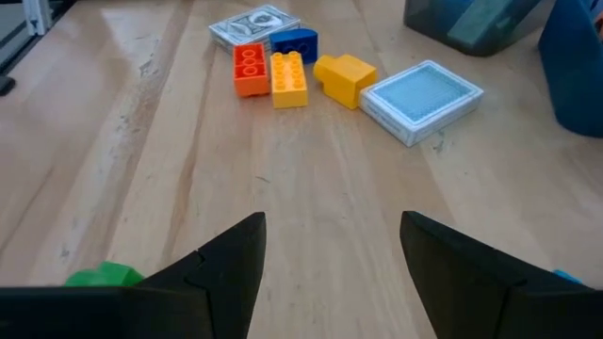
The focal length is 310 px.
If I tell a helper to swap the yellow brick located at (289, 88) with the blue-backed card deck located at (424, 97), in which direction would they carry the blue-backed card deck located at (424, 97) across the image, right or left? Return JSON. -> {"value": "left"}
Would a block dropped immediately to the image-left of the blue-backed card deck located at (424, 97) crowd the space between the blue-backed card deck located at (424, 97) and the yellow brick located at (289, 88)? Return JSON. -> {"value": "yes"}
